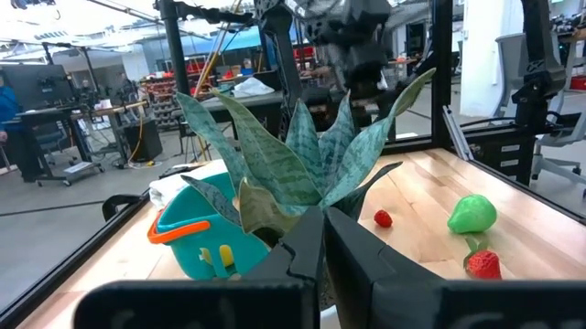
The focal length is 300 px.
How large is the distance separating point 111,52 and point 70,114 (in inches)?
45.82

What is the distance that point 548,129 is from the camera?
0.732 m

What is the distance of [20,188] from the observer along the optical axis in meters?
3.763

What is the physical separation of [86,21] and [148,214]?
4722 mm

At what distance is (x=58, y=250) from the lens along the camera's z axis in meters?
2.236

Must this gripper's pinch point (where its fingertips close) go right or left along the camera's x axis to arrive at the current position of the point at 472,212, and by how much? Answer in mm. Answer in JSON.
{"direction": "right", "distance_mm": 234}

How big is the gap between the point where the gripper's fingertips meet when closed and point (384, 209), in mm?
421

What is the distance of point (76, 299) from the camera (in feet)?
1.347

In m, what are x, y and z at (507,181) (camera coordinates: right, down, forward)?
(0.393, 0.025, 0.543)

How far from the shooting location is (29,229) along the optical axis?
2658 mm

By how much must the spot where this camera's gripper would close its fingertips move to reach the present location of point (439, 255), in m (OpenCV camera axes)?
(0.179, 0.096, 0.277)

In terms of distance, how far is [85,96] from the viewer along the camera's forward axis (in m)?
4.032

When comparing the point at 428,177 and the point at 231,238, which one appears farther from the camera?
the point at 428,177

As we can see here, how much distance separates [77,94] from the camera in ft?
13.230

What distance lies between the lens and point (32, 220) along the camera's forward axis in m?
2.820

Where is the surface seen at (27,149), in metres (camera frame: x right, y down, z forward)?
(-3.329, -0.230, 3.646)

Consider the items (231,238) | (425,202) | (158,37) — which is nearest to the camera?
(231,238)

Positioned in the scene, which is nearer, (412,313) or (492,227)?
(412,313)

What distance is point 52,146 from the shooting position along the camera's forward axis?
3777 millimetres

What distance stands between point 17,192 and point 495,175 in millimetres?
4893

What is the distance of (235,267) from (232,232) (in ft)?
0.181

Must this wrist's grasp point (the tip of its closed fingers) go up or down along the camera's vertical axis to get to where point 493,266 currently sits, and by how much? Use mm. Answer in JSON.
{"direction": "down", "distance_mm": 94}

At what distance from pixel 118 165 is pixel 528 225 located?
14.989 ft

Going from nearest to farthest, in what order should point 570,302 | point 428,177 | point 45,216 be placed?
point 570,302 → point 428,177 → point 45,216

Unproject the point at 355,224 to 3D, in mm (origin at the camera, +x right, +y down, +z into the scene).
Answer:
(18, 17, 87)

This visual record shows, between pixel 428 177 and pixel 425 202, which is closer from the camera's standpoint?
pixel 425 202

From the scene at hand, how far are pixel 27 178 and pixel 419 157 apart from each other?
15.978 ft
